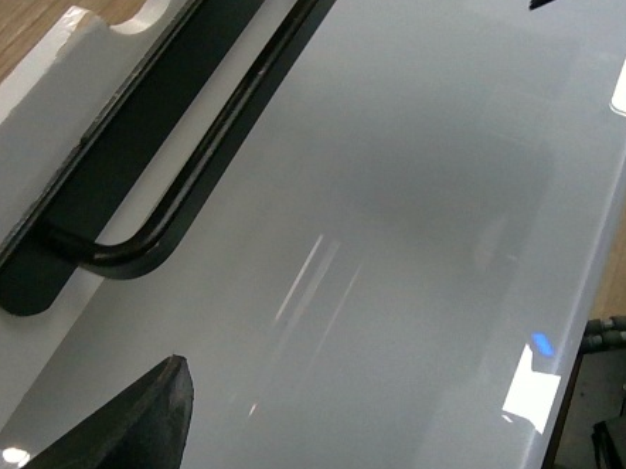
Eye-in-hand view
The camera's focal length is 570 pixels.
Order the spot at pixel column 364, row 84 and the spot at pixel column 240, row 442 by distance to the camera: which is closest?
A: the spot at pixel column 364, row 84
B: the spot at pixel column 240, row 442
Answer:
B
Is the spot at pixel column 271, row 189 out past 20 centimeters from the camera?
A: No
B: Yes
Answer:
B
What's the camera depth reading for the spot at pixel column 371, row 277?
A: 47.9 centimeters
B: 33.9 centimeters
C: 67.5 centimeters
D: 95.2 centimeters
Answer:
B
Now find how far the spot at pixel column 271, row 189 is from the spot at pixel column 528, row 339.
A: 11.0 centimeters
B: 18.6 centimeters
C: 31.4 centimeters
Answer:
B
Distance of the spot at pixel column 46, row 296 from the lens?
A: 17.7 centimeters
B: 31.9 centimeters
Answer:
A
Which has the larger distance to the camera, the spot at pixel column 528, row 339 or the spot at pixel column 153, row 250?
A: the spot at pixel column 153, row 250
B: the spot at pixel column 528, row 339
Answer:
B
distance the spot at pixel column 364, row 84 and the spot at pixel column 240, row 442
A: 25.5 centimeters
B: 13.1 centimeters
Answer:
A
